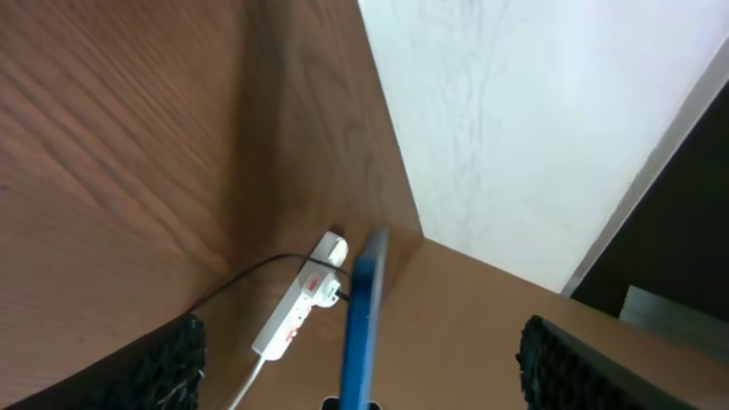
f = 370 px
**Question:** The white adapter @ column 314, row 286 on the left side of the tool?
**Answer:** yes

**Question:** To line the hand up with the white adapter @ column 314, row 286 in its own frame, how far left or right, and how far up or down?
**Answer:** You'd move 7.4 centimeters to the left and 25.9 centimeters down.

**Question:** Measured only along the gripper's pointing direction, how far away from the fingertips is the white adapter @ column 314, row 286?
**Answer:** Looks like 34.7 centimeters.

